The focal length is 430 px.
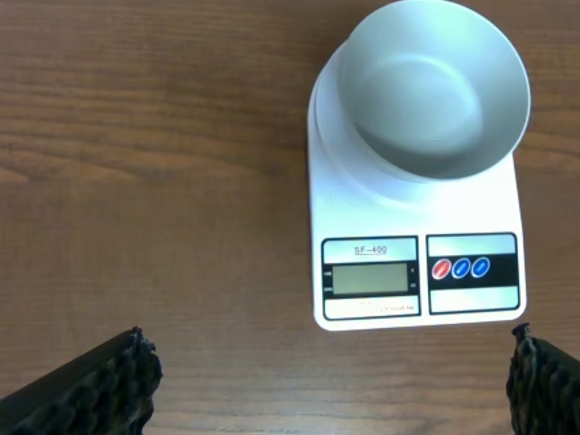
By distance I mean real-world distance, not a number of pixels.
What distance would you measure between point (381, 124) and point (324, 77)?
0.05 meters

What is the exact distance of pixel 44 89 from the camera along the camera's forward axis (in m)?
0.33

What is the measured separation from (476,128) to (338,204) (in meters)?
0.11

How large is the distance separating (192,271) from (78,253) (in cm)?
7.7

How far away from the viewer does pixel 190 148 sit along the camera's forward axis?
0.33 metres

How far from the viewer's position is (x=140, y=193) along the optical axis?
12.54 inches

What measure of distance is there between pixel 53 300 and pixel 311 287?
0.17 metres

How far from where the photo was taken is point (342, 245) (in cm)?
29.0

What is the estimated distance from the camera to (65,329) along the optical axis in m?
0.30

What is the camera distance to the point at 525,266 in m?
0.31

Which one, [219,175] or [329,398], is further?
[219,175]

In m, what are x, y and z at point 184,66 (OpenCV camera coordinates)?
(-0.080, -0.116, 0.338)

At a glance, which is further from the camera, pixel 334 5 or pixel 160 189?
pixel 334 5

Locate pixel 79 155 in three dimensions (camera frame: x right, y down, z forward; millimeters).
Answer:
(-149, -45, 324)

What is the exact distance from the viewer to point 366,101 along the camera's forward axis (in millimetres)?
289

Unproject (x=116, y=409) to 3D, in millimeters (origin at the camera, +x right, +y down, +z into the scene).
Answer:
(-32, 36, 84)

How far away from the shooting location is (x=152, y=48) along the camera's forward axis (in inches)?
13.42

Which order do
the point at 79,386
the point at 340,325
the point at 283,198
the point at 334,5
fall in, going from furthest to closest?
the point at 334,5, the point at 283,198, the point at 340,325, the point at 79,386

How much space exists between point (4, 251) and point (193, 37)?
203 millimetres

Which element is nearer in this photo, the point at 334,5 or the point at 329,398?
the point at 329,398

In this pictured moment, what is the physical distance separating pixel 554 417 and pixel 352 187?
0.733 ft

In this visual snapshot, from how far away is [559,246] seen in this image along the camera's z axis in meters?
0.31

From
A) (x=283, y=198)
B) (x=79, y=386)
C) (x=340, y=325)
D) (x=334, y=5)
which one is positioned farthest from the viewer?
(x=334, y=5)
